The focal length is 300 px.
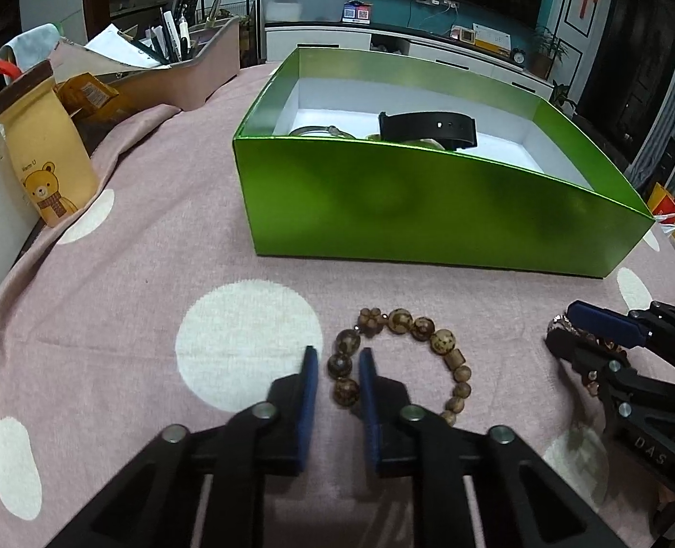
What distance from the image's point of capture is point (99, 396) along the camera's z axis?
0.103 meters

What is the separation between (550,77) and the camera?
1534 mm

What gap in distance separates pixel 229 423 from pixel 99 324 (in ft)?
0.393

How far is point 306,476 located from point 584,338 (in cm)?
15.4

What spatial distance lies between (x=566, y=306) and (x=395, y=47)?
1.931 m

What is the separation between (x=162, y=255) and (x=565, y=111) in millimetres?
3094

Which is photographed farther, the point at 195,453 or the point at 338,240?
the point at 338,240

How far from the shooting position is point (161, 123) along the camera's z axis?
0.263 meters

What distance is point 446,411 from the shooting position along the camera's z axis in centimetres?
11.6

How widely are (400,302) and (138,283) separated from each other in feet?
0.487

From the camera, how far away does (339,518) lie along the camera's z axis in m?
0.088

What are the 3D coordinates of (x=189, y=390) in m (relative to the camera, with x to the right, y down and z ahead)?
(-0.067, 0.052, 0.114)

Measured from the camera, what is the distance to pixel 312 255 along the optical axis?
0.159m

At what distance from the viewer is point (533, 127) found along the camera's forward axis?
258mm

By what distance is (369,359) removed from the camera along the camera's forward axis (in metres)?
0.115

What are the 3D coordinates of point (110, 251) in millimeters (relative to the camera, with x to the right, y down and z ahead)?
(-153, -16, 156)

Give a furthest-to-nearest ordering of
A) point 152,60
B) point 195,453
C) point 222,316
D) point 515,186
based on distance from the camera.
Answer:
point 152,60 → point 222,316 → point 515,186 → point 195,453

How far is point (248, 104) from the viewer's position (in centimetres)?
28.8

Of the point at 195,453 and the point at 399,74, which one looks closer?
the point at 195,453

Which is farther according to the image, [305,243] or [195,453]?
[305,243]

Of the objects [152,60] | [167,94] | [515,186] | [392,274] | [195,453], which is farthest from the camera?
[167,94]

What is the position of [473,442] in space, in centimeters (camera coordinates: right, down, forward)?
(3.9, 4.8, 6.8)

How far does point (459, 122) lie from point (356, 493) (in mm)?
210
